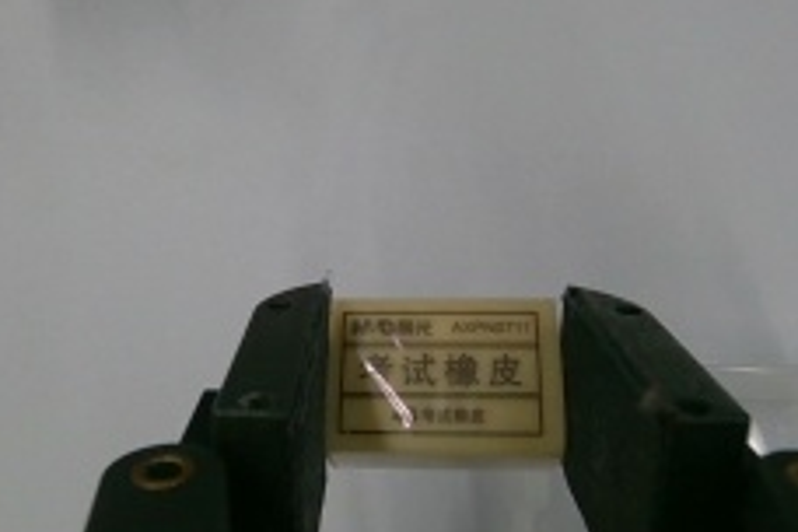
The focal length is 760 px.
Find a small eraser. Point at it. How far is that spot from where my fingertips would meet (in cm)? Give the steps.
Where the fingertips would meet: pixel (430, 334), depth ≈ 11.2 cm
Small eraser: pixel (446, 365), depth ≈ 8.7 cm
Ahead = object depth - fingertip depth = 8.7 - 11.2 = -2.5 cm
Right of the fingertips ≈ 0.0 cm
Down from the fingertips ≈ 0.2 cm
Distance = √(ahead² + right² + down²) = √((-2.5)² + 0.0² + 0.2²) = 2.5 cm
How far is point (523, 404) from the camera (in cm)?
8.5
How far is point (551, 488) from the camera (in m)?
0.166
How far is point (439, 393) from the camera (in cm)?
8.5
